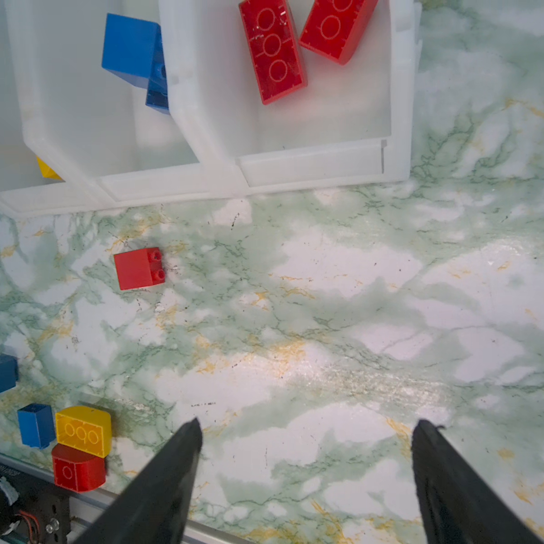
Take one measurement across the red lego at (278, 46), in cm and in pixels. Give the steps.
Real span ≈ 3.2 cm
Opposite edges: (251, 53), (296, 42)
Apparent span = √((296 − 251)² + (53 − 42)²) = 46 px
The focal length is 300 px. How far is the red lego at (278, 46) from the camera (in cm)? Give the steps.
Depth = focal length × real span / apparent span = 300 × 3.2 / 46 = 20.9 cm
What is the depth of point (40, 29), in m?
0.197
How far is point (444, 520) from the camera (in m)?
0.077
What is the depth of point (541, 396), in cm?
20.2
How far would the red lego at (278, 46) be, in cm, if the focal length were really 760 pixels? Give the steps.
Depth = focal length × real span / apparent span = 760 × 3.2 / 46 = 52.9 cm
